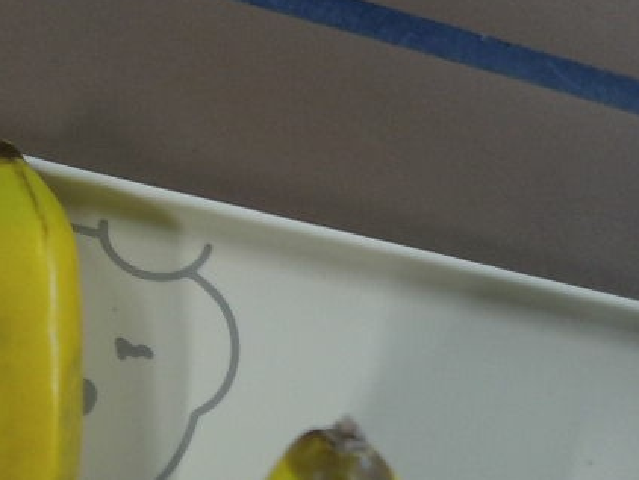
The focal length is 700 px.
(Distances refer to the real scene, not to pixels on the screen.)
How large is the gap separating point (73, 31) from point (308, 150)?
2.83 inches

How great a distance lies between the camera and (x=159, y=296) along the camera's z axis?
190 mm

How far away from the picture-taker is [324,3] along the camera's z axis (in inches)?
7.77

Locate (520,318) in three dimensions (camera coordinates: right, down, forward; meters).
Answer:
(0.057, 0.022, 0.205)

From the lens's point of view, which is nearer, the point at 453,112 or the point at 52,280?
the point at 52,280

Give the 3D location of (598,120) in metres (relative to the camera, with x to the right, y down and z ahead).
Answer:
(0.080, -0.035, 0.210)

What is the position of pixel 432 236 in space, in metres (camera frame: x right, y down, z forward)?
(0.032, -0.001, 0.203)

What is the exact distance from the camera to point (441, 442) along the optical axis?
20.2cm

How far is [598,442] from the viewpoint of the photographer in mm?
209

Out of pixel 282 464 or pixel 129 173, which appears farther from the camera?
pixel 129 173

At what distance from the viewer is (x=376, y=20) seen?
0.20 meters

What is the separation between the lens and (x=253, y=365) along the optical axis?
0.19 metres

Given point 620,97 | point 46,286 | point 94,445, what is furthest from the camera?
point 620,97

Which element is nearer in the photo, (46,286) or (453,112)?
(46,286)

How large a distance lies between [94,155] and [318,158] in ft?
0.20

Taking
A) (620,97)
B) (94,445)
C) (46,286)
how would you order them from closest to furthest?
(46,286) → (94,445) → (620,97)

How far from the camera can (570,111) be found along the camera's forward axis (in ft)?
0.69

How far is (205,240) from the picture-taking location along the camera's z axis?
0.19m

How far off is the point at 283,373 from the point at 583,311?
8.6 cm

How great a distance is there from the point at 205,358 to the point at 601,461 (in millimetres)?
118

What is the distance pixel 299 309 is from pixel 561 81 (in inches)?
3.94

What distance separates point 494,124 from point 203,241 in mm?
89

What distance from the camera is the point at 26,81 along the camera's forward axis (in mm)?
185
